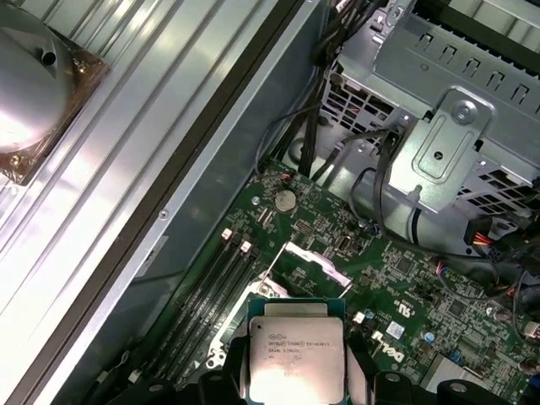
### Compute the norm of the vector from the spot at column 71, row 269 to the cpu cover seen at column 334, row 273. Use cm. Leave out the unit.
26.5

### Tell me the distance from the camera to the cpu cover seen at column 334, row 273. Use cm. Leave out the unit.
29.6

### How far does the camera sit from the spot at column 71, row 269 in cm? Leave out the unit.
34.1

